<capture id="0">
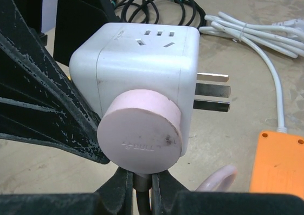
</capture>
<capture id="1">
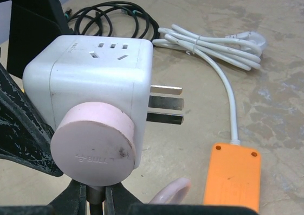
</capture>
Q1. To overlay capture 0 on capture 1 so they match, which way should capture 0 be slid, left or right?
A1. Left

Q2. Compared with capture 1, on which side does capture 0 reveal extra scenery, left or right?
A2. Left

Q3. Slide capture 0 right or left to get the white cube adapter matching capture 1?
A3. Left

